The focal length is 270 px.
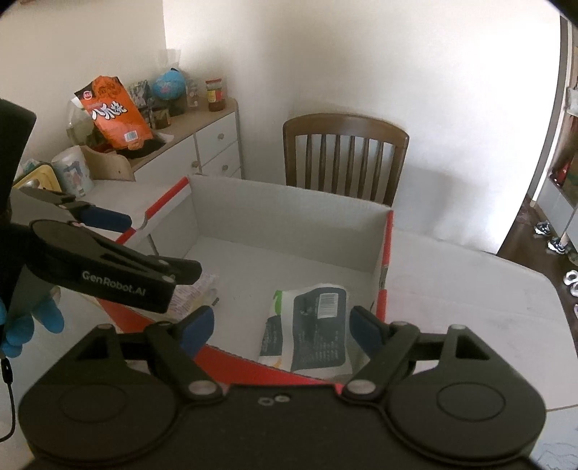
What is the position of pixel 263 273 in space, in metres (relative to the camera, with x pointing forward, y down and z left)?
(0.360, 0.035, 0.026)

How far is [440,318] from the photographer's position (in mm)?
294

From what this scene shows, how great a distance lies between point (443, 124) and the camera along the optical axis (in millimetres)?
777

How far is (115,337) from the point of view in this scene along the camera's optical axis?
2.89 inches

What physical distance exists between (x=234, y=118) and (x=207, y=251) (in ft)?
2.69

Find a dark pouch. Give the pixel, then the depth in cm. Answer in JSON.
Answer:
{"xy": [318, 325], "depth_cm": 24.1}

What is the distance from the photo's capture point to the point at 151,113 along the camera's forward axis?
0.80 m

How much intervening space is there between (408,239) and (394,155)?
59.5 cm

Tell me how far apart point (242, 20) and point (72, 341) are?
110.1cm

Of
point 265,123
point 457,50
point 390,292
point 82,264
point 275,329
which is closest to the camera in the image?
point 82,264

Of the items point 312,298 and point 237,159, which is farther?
point 237,159

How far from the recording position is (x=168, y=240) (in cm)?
34.2

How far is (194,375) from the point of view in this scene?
60 millimetres

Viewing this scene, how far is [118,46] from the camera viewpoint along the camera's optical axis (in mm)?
652

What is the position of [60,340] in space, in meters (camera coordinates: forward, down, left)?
(0.267, 0.131, 0.314)

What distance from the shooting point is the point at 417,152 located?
88.8 centimetres

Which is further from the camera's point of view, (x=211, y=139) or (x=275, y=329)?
(x=211, y=139)

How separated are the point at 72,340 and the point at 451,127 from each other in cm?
117.8
